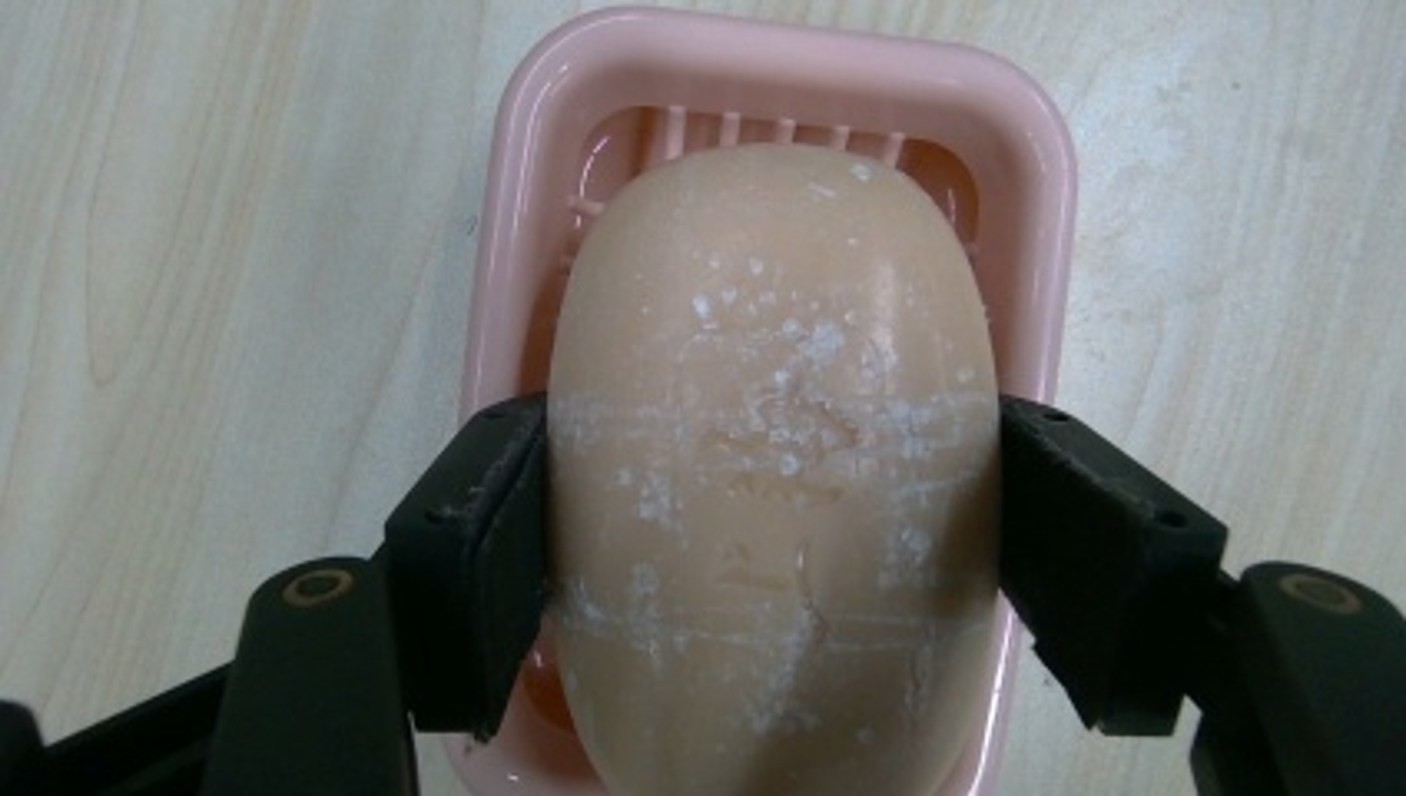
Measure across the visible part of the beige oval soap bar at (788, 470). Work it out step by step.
Real size ≈ 5.1 cm
Edges: (552, 470), (996, 470)
Apparent size = 996 - 552 = 444 px
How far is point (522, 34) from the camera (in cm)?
13.4
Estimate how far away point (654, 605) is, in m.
0.077
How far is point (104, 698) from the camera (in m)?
0.138
